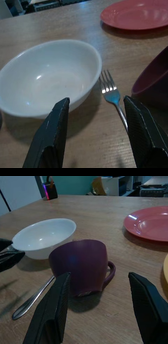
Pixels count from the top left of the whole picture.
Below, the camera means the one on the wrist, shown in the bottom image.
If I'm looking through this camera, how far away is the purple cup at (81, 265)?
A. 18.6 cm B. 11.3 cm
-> A
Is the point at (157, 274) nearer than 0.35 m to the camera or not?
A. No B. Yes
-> B
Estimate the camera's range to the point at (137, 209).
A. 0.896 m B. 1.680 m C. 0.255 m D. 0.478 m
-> D
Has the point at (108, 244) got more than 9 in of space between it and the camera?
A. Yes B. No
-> A
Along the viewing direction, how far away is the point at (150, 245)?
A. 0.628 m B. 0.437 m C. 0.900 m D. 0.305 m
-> D
